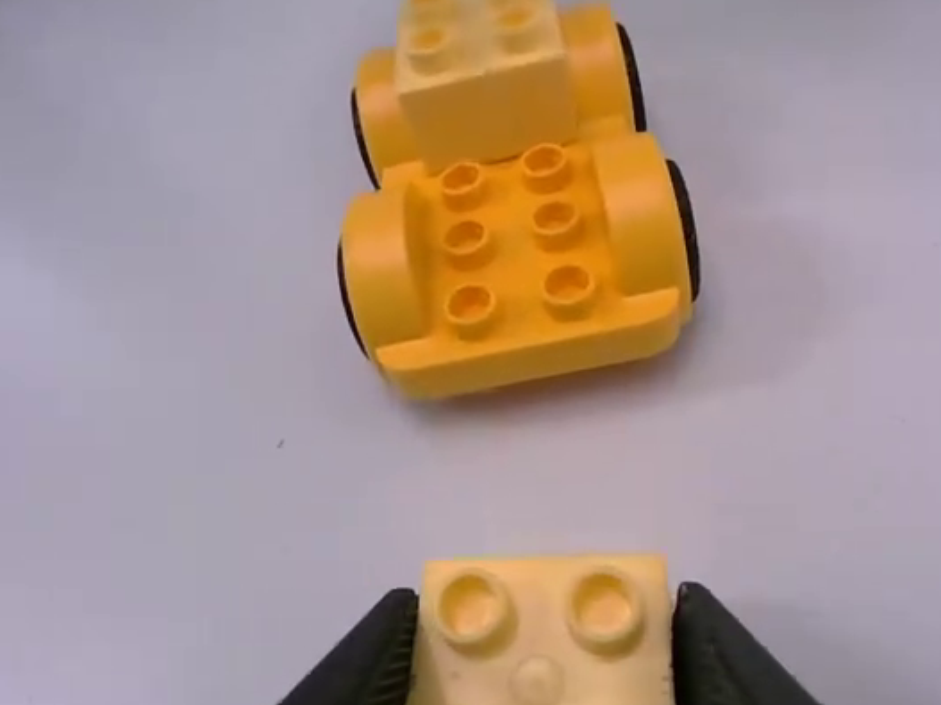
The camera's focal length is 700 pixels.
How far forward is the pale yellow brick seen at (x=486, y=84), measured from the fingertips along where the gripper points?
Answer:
~6.6 cm.
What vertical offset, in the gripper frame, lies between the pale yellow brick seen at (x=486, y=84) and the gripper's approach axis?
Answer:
Up 6.4 cm.
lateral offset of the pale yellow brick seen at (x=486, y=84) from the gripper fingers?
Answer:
Left 1.1 cm.
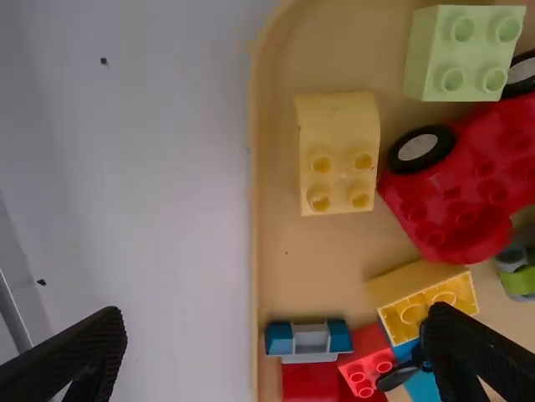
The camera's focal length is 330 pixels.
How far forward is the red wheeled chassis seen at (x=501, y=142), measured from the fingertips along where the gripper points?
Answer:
~5.8 cm.
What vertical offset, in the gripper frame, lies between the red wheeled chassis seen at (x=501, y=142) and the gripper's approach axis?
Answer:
Up 3.8 cm.
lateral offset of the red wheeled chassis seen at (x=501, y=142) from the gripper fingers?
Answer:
Right 9.1 cm.
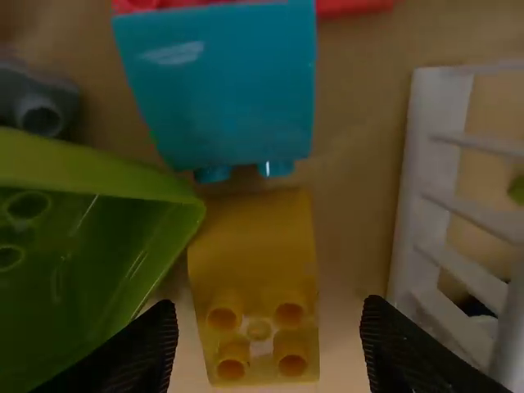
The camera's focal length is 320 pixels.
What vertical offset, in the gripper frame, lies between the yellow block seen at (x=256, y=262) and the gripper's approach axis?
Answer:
Up 2.5 cm.
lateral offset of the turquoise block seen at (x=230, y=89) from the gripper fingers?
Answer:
Left 0.8 cm.
